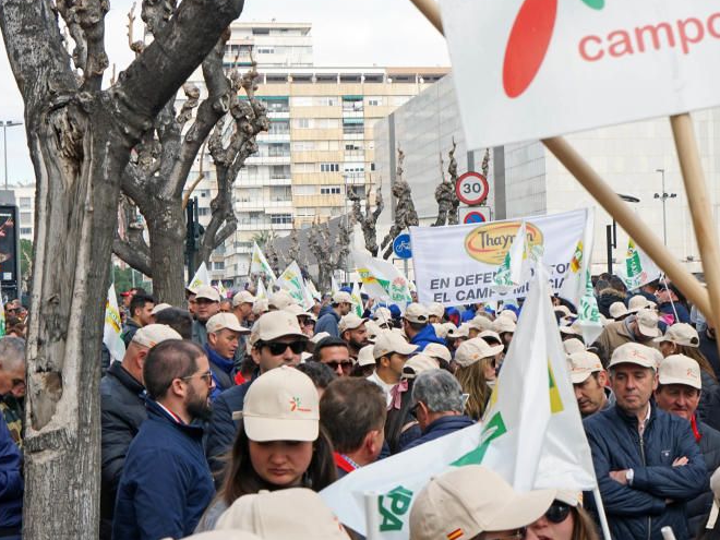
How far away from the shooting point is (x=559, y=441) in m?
3.97

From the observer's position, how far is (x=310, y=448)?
4799 millimetres

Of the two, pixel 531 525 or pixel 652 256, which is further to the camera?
pixel 531 525

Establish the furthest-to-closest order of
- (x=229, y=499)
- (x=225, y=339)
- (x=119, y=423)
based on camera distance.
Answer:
(x=225, y=339) > (x=119, y=423) > (x=229, y=499)

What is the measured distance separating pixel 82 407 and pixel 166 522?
1.10 metres

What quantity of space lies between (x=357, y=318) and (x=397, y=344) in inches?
151

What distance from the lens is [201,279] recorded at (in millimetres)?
19227

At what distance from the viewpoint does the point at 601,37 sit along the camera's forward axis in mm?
2471

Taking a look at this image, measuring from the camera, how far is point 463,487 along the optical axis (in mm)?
3451

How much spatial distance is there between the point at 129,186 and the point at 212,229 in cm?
663

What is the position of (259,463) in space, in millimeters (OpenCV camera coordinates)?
(-351, 673, 4701)

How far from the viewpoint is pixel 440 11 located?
2.52m

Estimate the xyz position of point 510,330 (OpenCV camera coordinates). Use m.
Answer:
(1.26, 0.51, 11.30)

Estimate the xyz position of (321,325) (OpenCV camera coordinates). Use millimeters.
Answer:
(-464, 668, 16171)

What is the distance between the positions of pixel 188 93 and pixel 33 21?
12.2 metres

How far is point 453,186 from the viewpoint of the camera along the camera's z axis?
1420 inches

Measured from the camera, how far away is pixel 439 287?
47.0 feet

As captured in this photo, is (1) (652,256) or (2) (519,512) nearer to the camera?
(1) (652,256)

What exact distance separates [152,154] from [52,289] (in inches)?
541

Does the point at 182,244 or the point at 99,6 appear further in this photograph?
the point at 182,244

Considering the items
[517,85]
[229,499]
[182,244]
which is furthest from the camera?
[182,244]

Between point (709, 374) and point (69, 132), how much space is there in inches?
199

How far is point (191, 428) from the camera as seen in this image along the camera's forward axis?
5.52 meters
